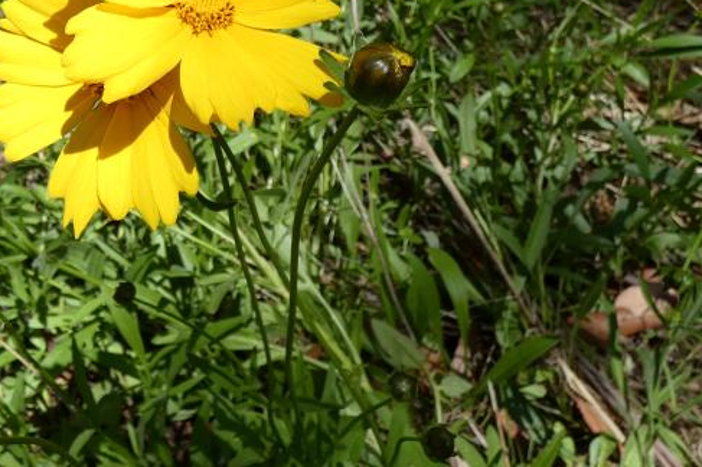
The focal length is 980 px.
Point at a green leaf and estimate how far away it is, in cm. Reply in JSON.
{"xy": [516, 359], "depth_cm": 26.3}
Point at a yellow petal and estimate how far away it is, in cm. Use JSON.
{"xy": [124, 48], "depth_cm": 19.0}
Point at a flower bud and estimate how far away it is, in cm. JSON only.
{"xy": [378, 74], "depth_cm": 17.1}
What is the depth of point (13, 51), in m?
0.209
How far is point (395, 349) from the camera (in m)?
0.292
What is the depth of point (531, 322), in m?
0.314
